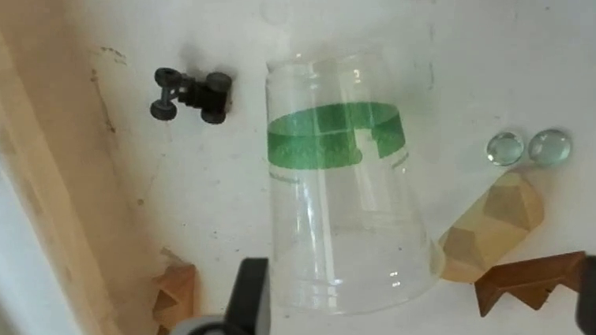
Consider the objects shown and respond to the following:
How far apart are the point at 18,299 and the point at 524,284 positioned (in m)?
0.275

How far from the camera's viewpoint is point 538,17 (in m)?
0.263

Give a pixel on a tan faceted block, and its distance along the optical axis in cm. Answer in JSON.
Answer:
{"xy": [492, 227], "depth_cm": 29.9}

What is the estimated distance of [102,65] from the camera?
313 mm

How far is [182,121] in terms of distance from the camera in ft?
1.057

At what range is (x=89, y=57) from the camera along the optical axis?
312 millimetres

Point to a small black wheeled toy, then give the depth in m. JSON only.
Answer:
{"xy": [194, 94], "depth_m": 0.298}

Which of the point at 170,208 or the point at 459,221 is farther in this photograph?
the point at 170,208

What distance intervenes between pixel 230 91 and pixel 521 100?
0.483ft

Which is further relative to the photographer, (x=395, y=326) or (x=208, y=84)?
(x=395, y=326)

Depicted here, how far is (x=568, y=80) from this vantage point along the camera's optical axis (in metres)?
0.273

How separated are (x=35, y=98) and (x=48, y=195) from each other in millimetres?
56

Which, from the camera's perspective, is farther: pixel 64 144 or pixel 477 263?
pixel 64 144

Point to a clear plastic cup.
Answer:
(339, 227)

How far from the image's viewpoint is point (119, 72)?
31.4cm

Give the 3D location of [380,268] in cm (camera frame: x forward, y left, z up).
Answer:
(34.8, -5.0, -6.2)

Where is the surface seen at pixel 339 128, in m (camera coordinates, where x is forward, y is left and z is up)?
(0.255, -0.018, 0.017)

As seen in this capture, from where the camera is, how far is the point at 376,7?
27.3 centimetres

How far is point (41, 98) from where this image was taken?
12.95 inches

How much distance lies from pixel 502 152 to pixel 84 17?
22.3 centimetres
